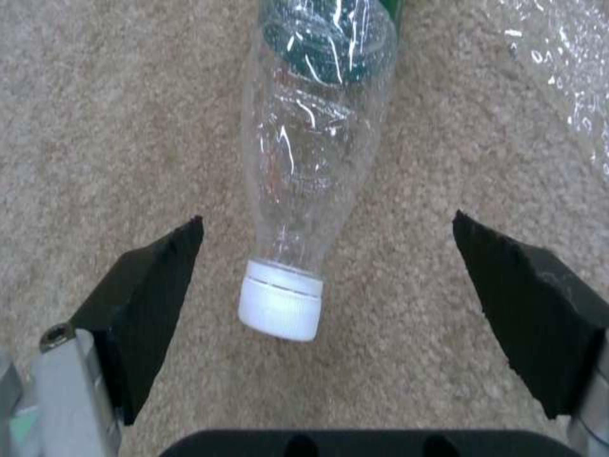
<question>Is a bottle visible?</question>
<answer>Yes</answer>
